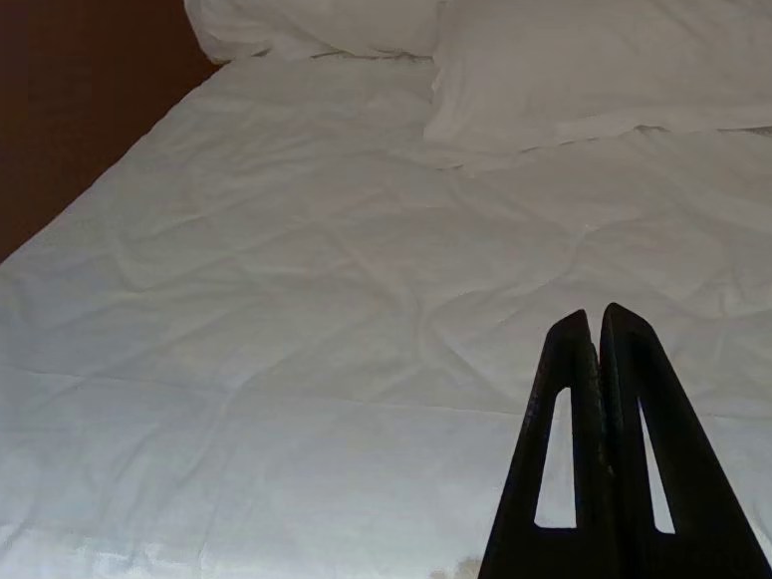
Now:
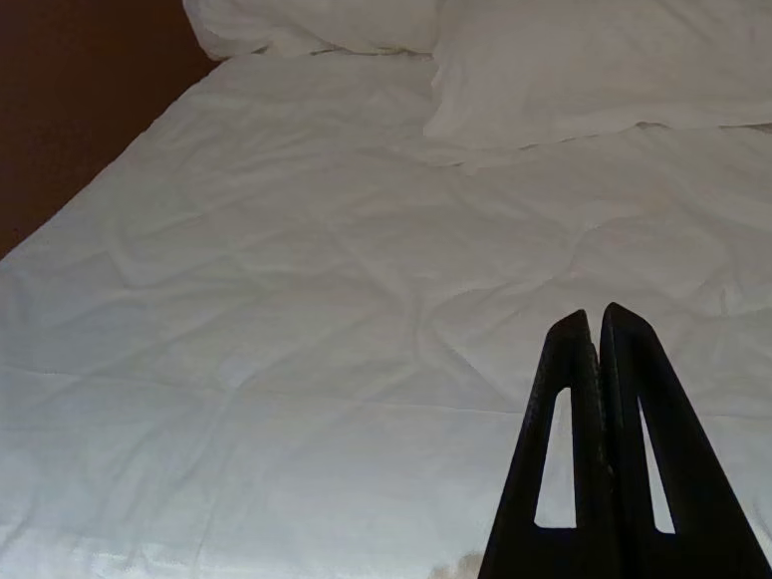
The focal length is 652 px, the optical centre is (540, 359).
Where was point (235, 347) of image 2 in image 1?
[236, 348]
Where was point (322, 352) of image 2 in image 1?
[323, 353]
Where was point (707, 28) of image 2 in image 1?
[706, 32]
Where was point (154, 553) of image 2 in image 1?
[156, 553]
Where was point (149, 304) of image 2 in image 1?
[151, 305]
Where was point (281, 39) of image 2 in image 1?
[282, 42]
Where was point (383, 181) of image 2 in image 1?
[383, 184]
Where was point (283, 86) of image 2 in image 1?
[284, 89]
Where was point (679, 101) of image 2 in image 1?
[679, 104]
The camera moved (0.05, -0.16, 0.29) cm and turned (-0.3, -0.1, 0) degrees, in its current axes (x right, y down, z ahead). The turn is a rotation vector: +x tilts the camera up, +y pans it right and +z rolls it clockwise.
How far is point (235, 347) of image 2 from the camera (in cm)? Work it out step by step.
In image 1: (236, 348)
Lens distortion: small
Without the rotation = (236, 348) rotated by (0.3, 0.1, 0) degrees = (237, 345)
Shift in x = 237 - 235 = 2 px, too small to triangulate
Depth by eye ~ 61.9 cm
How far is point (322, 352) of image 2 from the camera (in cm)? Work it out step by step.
In image 1: (323, 353)
Lens distortion: small
Without the rotation = (323, 353) rotated by (0.3, 0.1, 0) degrees = (324, 350)
Shift in x = 324 - 322 = 2 px, too small to triangulate
Depth by eye ~ 61.3 cm
